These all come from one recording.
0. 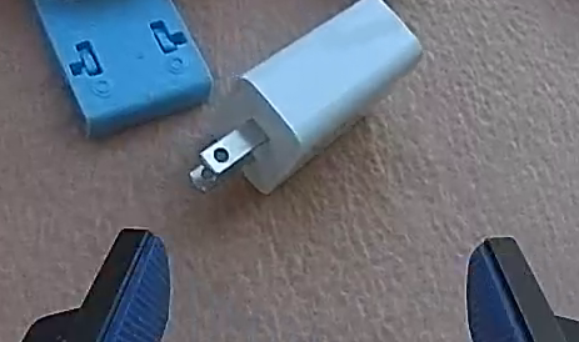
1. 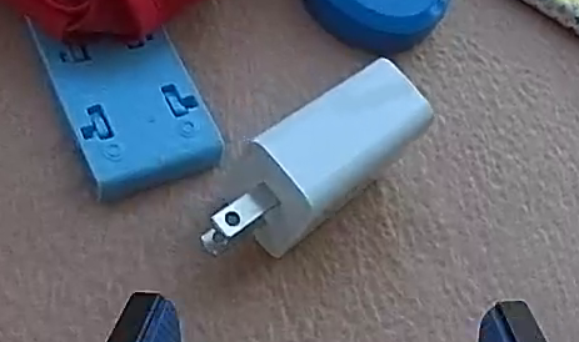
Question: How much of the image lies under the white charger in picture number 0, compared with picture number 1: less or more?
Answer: more

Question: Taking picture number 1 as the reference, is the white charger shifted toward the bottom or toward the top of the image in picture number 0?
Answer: toward the top

